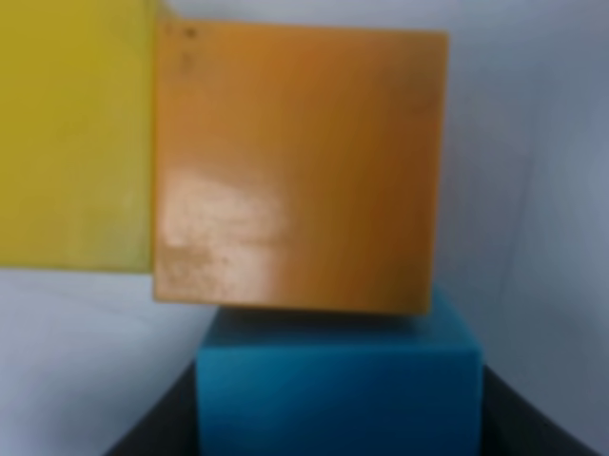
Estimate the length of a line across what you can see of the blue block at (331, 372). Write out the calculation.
Physical span ≈ 4.6 cm
Edges: (196, 372), (482, 372)
Span in pixels = 482 - 196 = 286 px
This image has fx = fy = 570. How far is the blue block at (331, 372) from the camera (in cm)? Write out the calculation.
Depth = focal length × physical span / span in pixels = 570 × 4.6 / 286 = 9.2 cm
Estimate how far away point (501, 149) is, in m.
0.121
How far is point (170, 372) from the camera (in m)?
0.126
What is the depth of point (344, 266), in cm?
9.0
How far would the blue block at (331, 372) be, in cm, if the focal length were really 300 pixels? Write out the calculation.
Depth = focal length × physical span / span in pixels = 300 × 4.6 / 286 = 4.8 cm
